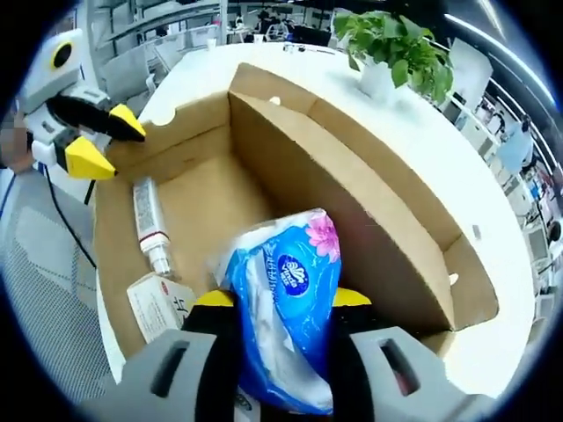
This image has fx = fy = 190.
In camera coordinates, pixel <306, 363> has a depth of 6.0 centimetres.
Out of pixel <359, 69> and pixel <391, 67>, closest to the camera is pixel <391, 67>.
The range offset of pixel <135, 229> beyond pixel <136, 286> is 6.2 centimetres.
